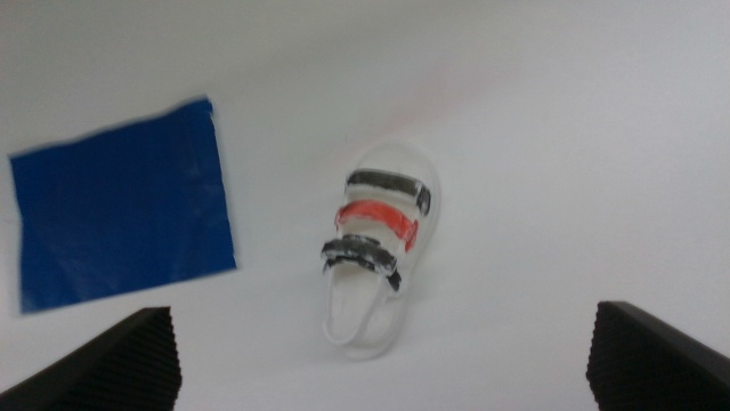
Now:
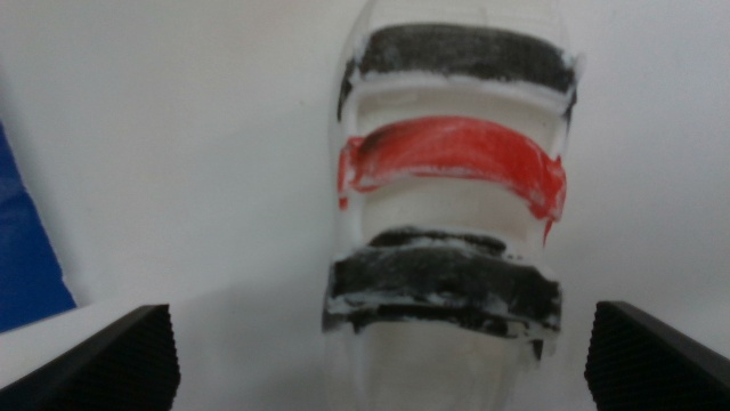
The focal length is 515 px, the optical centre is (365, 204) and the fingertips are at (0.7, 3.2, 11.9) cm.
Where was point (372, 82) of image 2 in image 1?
[351, 187]
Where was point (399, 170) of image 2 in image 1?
[351, 215]
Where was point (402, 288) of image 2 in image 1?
[341, 249]
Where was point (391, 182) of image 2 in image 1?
[349, 220]
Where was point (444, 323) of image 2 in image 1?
[354, 264]
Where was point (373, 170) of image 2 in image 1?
[344, 215]
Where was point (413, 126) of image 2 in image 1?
[359, 202]
